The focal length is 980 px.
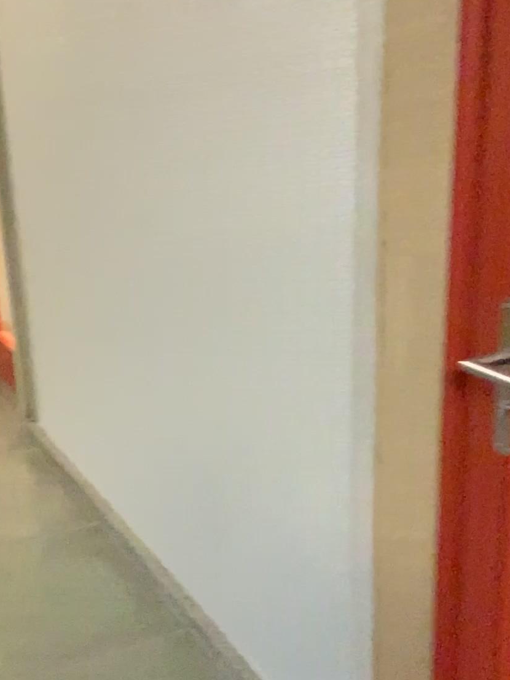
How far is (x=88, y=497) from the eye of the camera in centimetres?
316

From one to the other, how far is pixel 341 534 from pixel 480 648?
1.11 ft

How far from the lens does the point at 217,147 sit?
196cm

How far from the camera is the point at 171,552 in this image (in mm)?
2571

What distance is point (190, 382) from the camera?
89.9 inches

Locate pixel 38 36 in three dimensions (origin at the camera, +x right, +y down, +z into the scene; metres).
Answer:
(-0.63, -0.89, 2.93)

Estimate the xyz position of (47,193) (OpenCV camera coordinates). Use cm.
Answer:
(-65, -46, 311)

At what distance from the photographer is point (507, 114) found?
1.29 metres

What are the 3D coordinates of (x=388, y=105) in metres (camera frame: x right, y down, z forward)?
(0.19, -0.33, 1.40)

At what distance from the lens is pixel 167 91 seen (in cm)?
214

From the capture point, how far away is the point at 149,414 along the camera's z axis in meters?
2.58

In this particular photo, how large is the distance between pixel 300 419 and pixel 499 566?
0.51 meters

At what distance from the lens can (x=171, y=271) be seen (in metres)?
2.28

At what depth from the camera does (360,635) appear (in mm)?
1664
